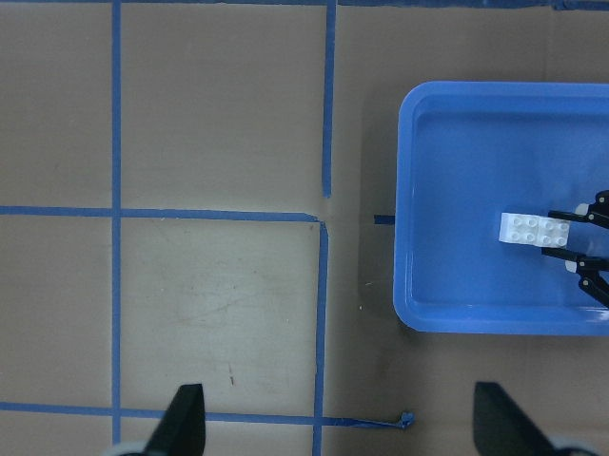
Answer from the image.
In the gripper frame, the vertical correction needed to align with the blue tray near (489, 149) is 10.9 cm up.
Measured left/right from the fingertips, the blue tray sits 18.8 cm to the right.
The along-axis distance from the fingertips to the blue tray works out to 34.7 cm.
